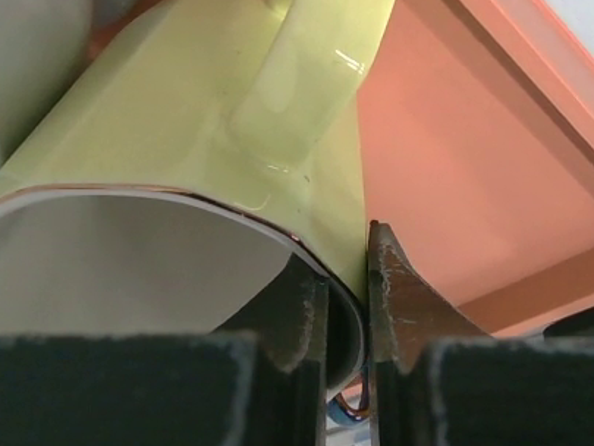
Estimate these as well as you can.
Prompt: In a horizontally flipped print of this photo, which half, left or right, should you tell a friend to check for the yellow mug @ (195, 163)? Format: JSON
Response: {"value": "right"}

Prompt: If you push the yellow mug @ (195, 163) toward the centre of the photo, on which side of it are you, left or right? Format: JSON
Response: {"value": "left"}

